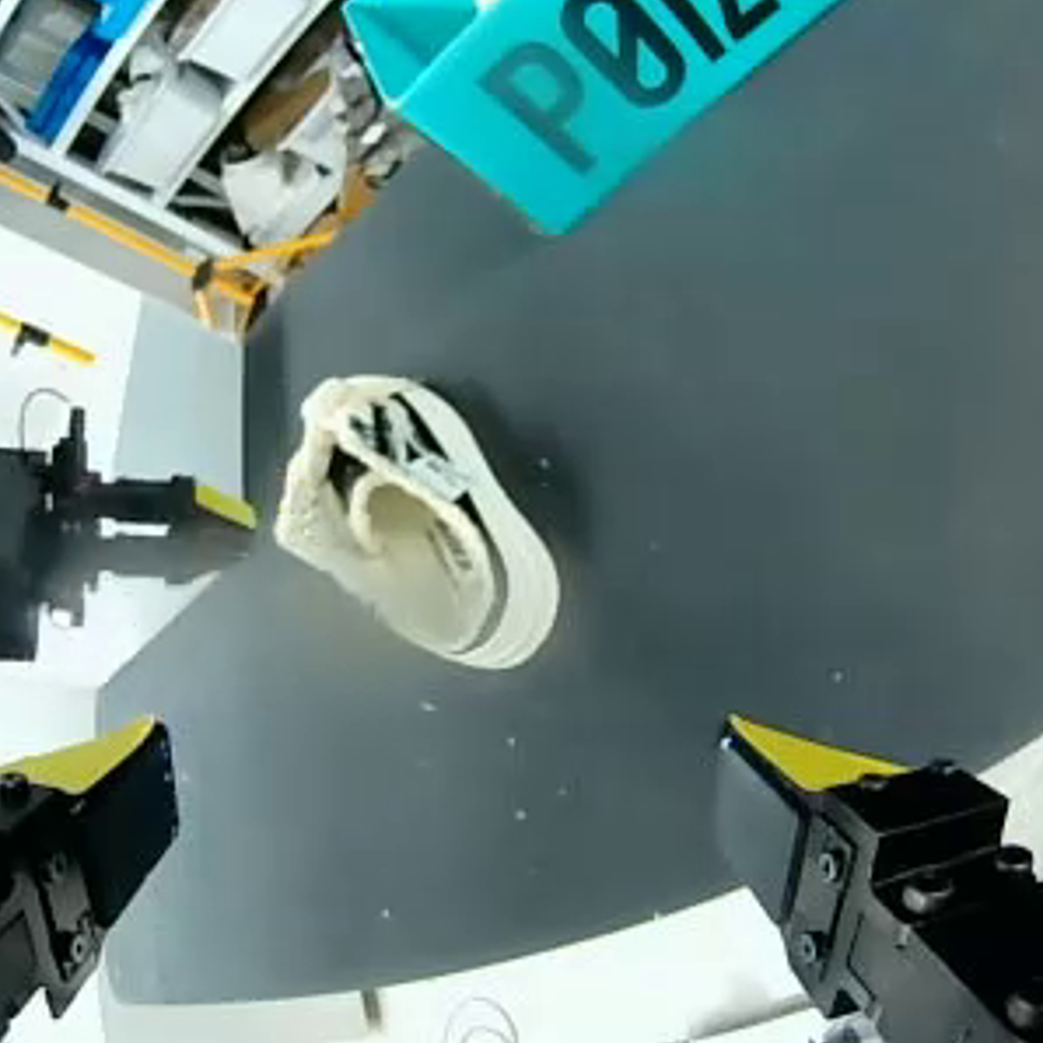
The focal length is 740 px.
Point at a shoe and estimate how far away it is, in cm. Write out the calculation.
Pixel: (393, 502)
Opposite edges: (365, 600), (478, 448)
Size in the image = √((478 − 365)² + (600 − 448)²) = 189 px
True size ≈ 11.1 cm
Distance from the camera = focal length × true size / size in the image = 740 × 11.1 / 189 = 43.5 cm
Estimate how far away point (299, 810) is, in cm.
48.9
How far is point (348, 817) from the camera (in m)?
0.452
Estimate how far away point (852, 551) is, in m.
0.285
